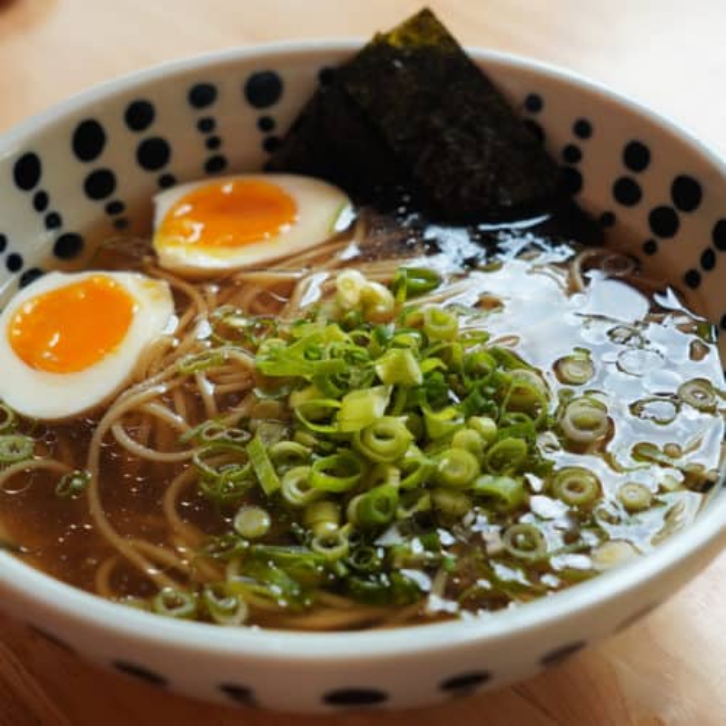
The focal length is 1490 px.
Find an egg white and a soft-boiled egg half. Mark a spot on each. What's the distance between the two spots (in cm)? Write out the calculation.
Egg white: at (283, 244), depth ~ 39.1 cm
Soft-boiled egg half: at (244, 221), depth ~ 39.5 cm
Difference across the image ~ 1.2 cm
Depth difference = 39.5 - 39.1 = 0.4 cm
Distance = sqrt(difference across the image**2 + depth difference**2) = sqrt(1.2**2 + 0.4**2) = 1.3 cm
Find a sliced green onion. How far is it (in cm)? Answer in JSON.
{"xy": [263, 466], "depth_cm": 32.3}
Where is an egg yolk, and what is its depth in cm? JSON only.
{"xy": [230, 214], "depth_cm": 39.6}
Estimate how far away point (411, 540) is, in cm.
31.5
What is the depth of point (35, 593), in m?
0.27
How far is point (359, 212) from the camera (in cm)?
40.4
